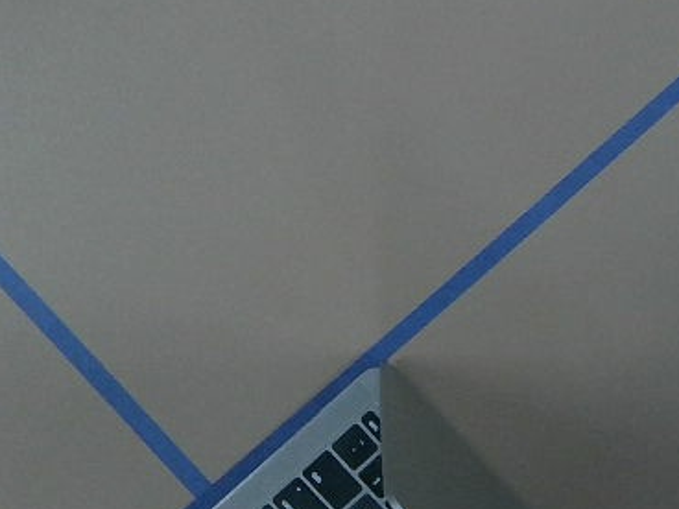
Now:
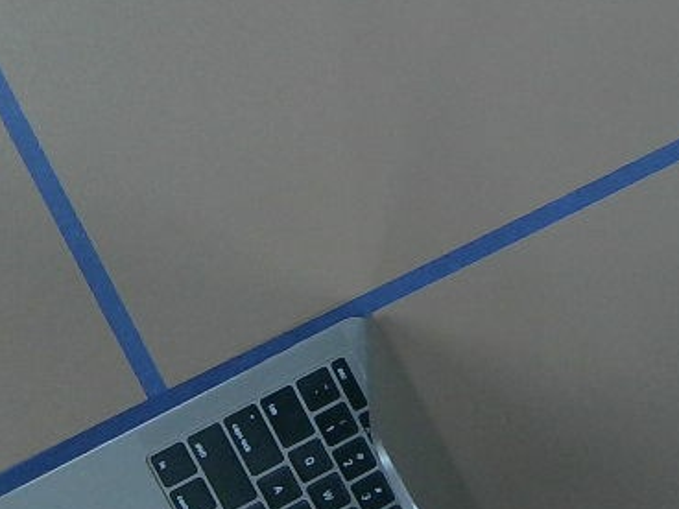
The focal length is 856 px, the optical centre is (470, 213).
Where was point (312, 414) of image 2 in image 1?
[355, 471]
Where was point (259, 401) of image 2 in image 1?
[301, 473]
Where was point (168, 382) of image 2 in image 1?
[211, 477]
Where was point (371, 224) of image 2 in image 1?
[363, 274]
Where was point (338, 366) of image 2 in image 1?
[368, 419]
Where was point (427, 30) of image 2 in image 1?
[365, 75]
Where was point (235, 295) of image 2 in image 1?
[252, 378]
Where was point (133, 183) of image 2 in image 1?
[127, 298]
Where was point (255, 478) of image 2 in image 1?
out of view
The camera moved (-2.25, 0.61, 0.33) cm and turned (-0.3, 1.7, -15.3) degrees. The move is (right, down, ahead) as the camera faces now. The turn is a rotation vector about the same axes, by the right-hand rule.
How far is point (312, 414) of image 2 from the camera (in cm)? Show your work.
Match in image 1: (355, 471)
Lens distortion: small
With the camera's turn undone = (355, 471) rotated by (0.3, -1.7, 15.3) degrees = (266, 425)
Parallax in x = 266 − 312 = -46 px
Pixels from centre = 266 − 470 = -204 px
Depth = (focal length × move right − pixels from centre × move ahead) / parallax = (856 × (-2.25) − (-204) × 0.33) / (-46) = (-1926 − (-67.32)) / (-46) = -1858.68 / (-46) = 40.4 cm
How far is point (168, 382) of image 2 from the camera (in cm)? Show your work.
Match in image 1: (211, 477)
Lens distortion: small
With the camera's turn undone = (211, 477) rotated by (0.3, -1.7, 15.3) degrees = (123, 393)
Parallax in x = 123 − 168 = -45 px
Pixels from centre = 123 − 470 = -347 px
Depth = (focal length × move right − pixels from centre × move ahead) / parallax = (856 × (-2.25) − (-347) × 0.33) / (-45) = (-1926 − (-114.51)) / (-45) = -1811.49 / (-45) = 40.3 cm
